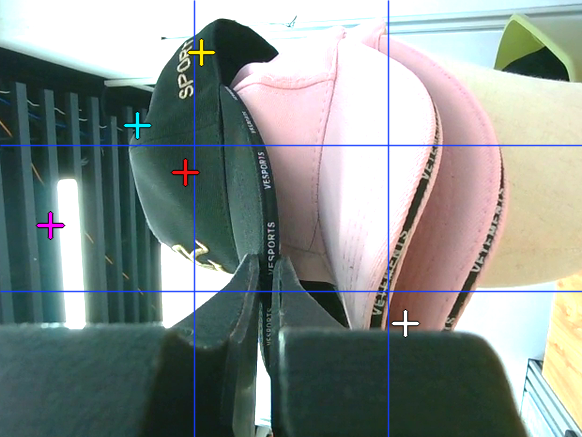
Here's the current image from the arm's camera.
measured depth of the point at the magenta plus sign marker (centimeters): 194.0
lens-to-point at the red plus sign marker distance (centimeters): 18.5
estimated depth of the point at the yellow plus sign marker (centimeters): 18.4
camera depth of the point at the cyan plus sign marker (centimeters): 254.1
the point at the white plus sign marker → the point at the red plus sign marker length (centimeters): 12.5
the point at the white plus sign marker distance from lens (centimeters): 14.4
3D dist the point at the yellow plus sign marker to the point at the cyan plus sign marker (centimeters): 263.7
